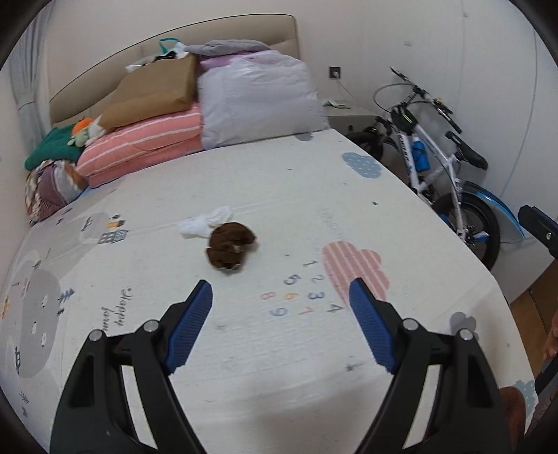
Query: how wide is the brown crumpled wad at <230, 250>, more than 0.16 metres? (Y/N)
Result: N
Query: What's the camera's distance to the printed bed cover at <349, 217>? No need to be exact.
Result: around 45 centimetres
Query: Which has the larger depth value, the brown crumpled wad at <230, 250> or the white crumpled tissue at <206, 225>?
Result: the white crumpled tissue
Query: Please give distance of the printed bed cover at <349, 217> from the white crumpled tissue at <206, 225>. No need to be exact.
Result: around 31 centimetres
